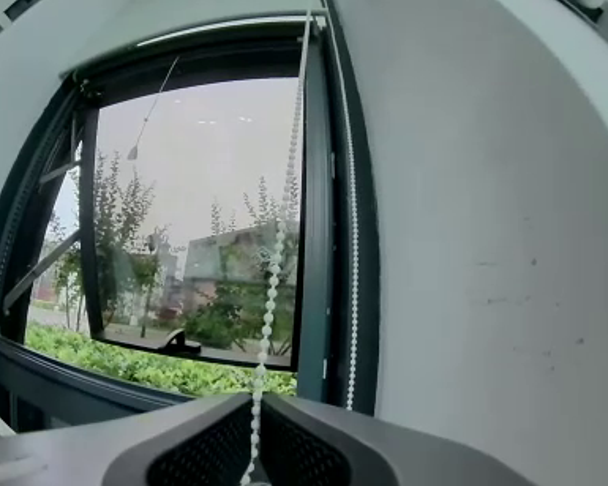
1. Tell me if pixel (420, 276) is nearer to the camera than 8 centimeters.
No
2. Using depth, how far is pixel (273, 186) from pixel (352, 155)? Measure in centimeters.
Roughly 28.3 centimeters
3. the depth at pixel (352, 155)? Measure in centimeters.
Roughly 32.0 centimeters
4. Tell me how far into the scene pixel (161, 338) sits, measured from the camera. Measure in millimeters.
Roughly 554 millimeters
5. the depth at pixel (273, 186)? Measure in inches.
Roughly 22.4 inches
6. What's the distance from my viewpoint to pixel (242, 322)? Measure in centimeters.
Roughly 57.0 centimeters
